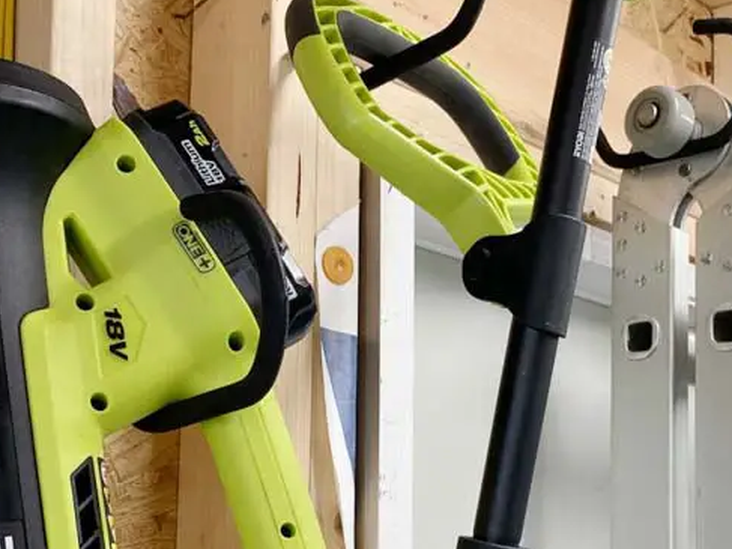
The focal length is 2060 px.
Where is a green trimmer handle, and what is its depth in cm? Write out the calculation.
Location: (393, 140)
Opposite edges: (290, 5), (522, 224)
Size in pixels = √((522 - 290)² + (224 - 5)²) = 319 px
True size ≈ 19.1 cm
Depth = focal length · true size / size in pixels = 2060 · 19.1 / 319 = 123.3 cm
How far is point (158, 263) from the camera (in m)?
1.07
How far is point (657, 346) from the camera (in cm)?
143.0
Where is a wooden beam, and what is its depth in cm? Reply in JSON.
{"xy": [633, 71], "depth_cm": 165.0}
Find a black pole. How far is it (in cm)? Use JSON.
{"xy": [511, 473], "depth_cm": 111.7}
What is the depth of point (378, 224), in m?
1.36
